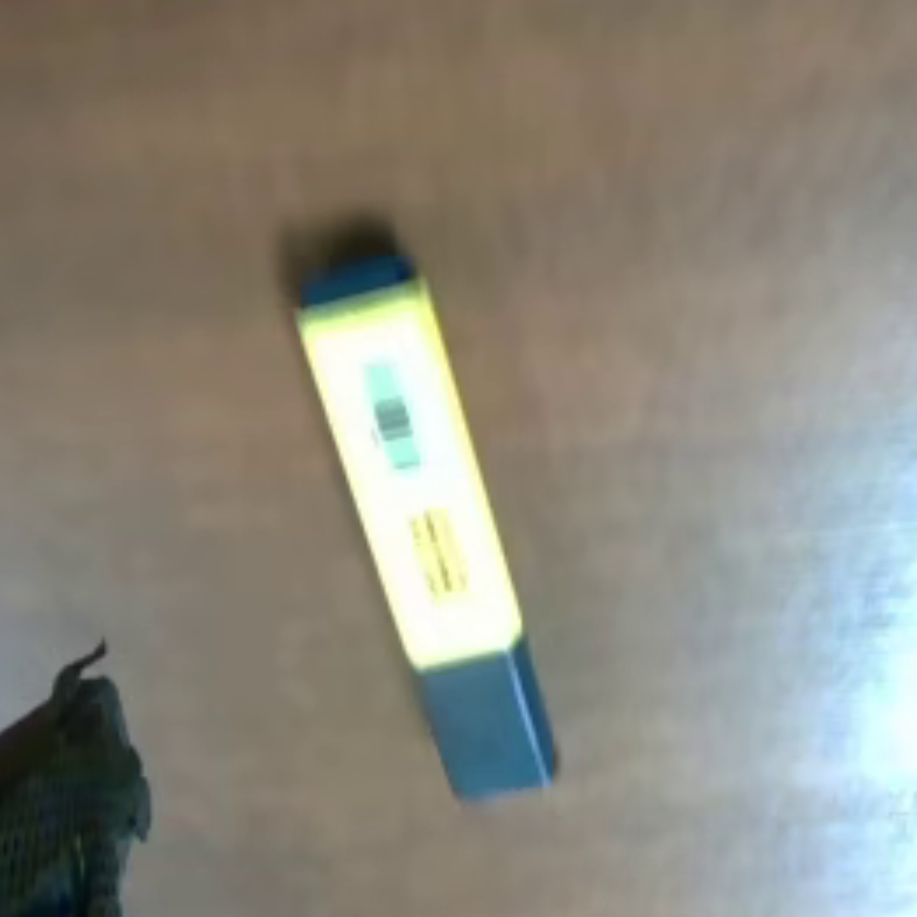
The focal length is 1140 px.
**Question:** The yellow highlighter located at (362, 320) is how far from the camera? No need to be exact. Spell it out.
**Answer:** Eight inches

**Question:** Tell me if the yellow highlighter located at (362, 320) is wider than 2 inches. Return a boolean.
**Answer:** False

